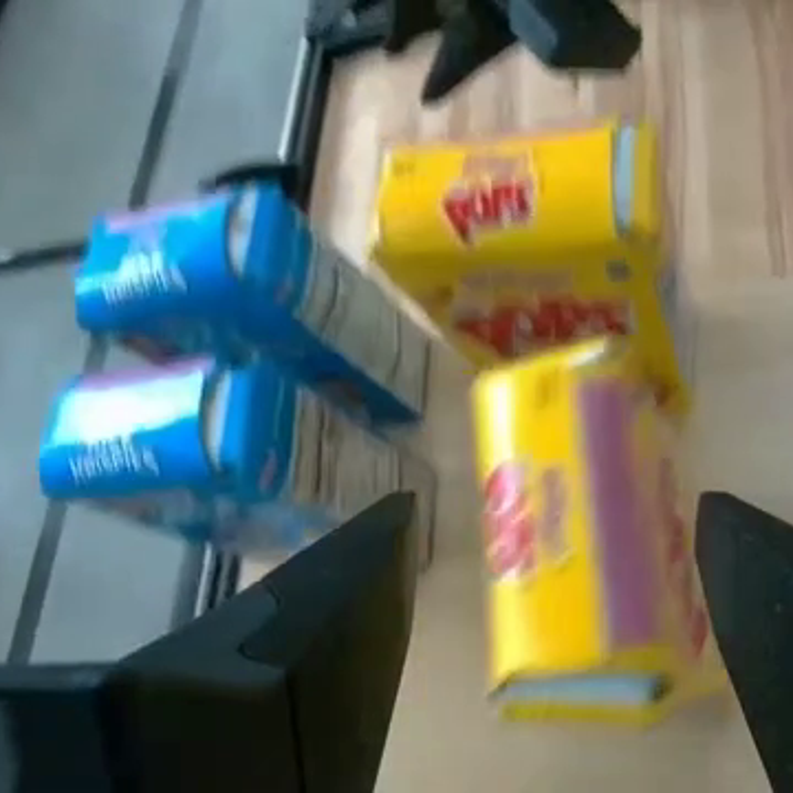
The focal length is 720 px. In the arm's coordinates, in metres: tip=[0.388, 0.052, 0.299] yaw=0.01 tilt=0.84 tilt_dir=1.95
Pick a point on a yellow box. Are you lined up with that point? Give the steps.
Yellow box: pixel (576, 542)
Where the gripper would land if lowered straight down: (647, 587)
Error right in the image ≈ -0.014 m
Error up in the image ≈ 0.009 m
Image right, in the arm's axes = (cos(yaw), sin(yaw)) = (cos(0.01), sin(0.01)) = (1.000, 0.010)
Image up, in the arm's axes = (-sin(yaw), cos(yaw)) = (-0.010, 1.000)
Move = error right · image right + error up · image up = -0.014 · (1.000, 0.010) + 0.009 · (-0.010, 1.000) = (-0.014, 0.009) m
New position = tip + move = (0.388, 0.052) + (-0.014, 0.009) = (0.374, 0.061) m
Distance to move = √((-0.014)² + 0.009²) = 0.017 m
Lined up (within 0.02 m)? 0.017 < 0.02, so yes
